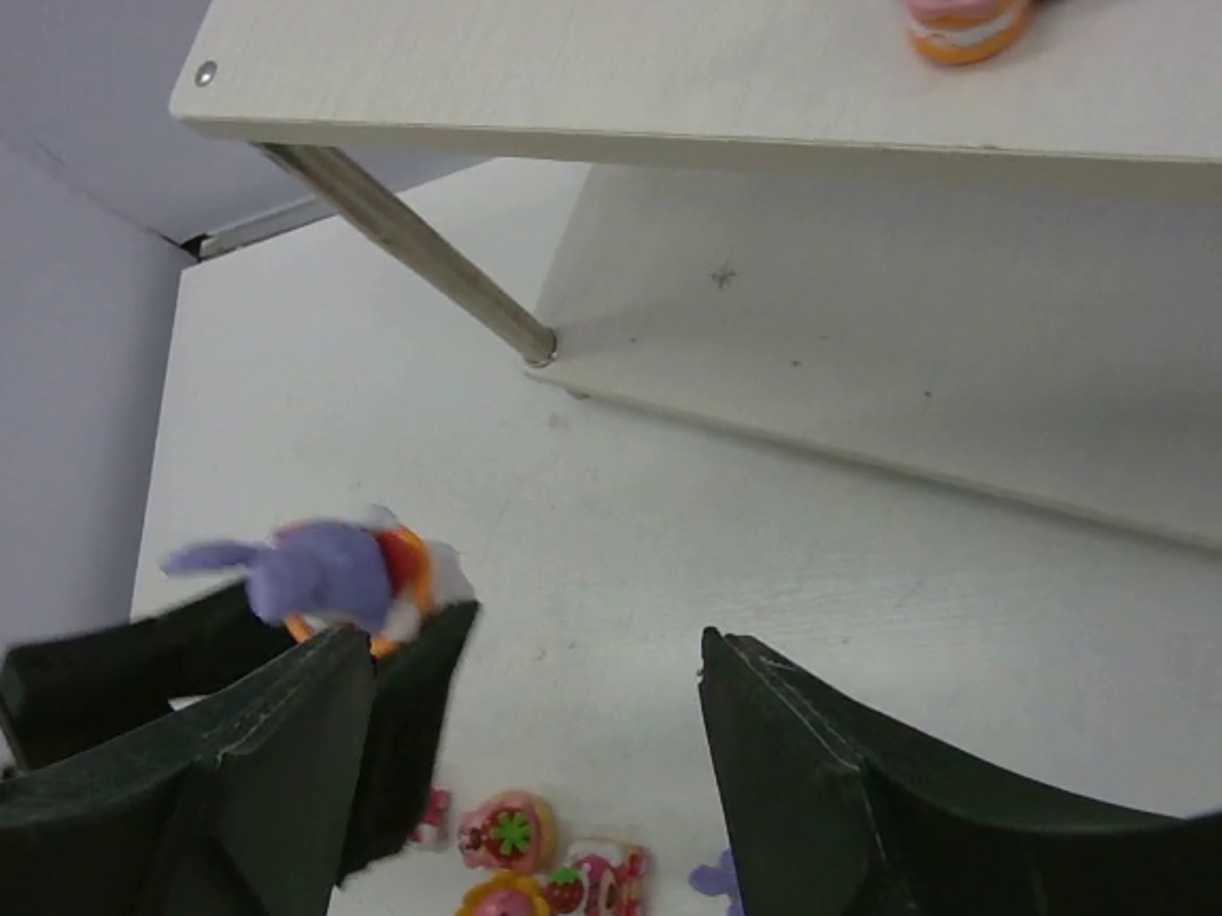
> Is the strawberry cake toy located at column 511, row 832 found to the left or right of the purple long-eared bunny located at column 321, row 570 in this wrist-cam image?
a: right b: left
a
> In comparison to the strawberry cake toy, how is the purple long-eared bunny placed relative to the camera: farther or closer?
a: closer b: farther
a
> in the photo, does the purple long-eared bunny have to go down or up to get to the strawberry cake toy?
a: down b: up
a
> Is the strawberry cake toy slimmer than 2.7 cm?
a: Yes b: No
b
